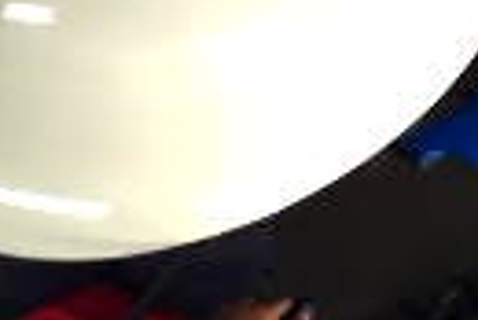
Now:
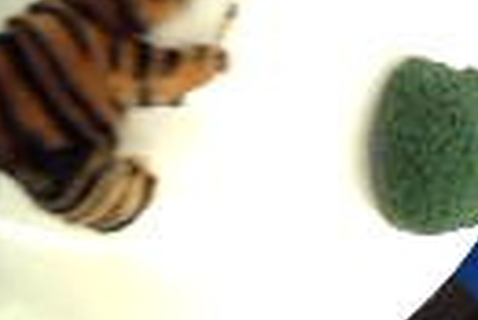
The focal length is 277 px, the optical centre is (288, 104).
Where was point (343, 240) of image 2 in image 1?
out of view
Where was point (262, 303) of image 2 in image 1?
out of view
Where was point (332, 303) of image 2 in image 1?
out of view
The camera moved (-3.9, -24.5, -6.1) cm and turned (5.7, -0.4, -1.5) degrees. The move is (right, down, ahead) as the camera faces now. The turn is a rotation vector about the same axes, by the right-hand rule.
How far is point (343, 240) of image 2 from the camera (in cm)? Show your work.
In image 1: out of view, so can't triangulate
Depth by eye ≈ 20.7 cm
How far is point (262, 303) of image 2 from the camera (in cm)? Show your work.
In image 1: out of view, so can't triangulate
Depth by eye ≈ 18.9 cm
